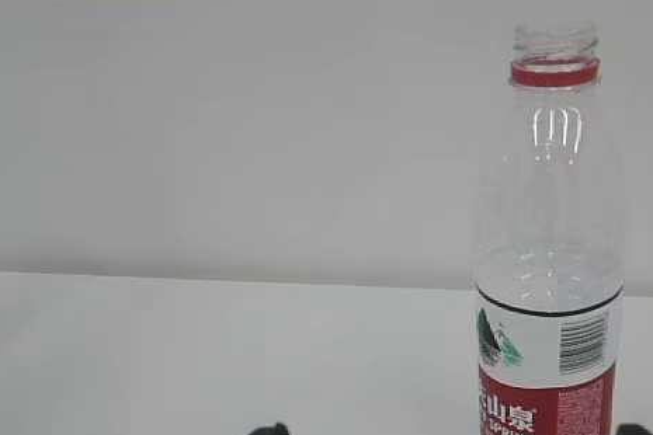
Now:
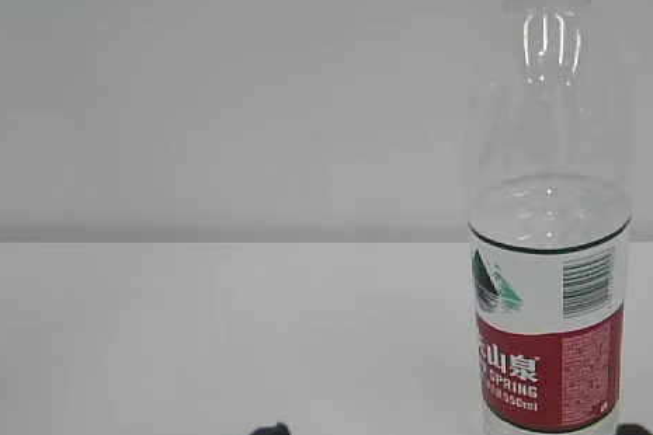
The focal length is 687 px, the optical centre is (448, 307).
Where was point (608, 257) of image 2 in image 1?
[602, 321]
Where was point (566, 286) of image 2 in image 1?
[563, 346]
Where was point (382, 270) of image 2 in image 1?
[387, 314]
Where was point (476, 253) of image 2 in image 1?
[481, 311]
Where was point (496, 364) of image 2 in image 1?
[495, 413]
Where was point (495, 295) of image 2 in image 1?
[497, 350]
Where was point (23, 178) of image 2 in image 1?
[45, 213]
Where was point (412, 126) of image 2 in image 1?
[420, 180]
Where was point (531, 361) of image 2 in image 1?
[528, 412]
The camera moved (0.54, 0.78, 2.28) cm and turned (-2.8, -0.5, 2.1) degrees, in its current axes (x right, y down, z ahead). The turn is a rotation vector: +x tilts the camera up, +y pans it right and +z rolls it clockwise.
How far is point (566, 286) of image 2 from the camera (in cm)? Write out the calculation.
Match in image 1: (563, 346)
Lens distortion: small
With the camera's turn undone = (563, 346) rotated by (2.8, 0.5, -2.1) degrees = (570, 308)
Disparity in y = 308 - 286 = 22 px
Pixels from centre = 308 - 307 = 1 px
Depth = (focal length * move down - pixels from centre * move ahead) / disparity = (687 * 0.78 - 1 * 2.28) / 22 = (535.86 - 2.28) / 22 = 533.58 / 22 = 24.3 cm
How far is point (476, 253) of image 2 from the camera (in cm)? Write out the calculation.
Match in image 1: (481, 311)
Lens distortion: small
With the camera's turn undone = (481, 311) rotated by (2.8, 0.5, -2.1) degrees = (487, 276)
Disparity in y = 276 - 253 = 23 px
Pixels from centre = 276 - 307 = -31 px
Depth = (focal length * move down - pixels from centre * move ahead) / disparity = (687 * 0.78 - (-31) * 2.28) / 23 = (535.86 - (-70.68)) / 23 = 606.54 / 23 = 26.4 cm
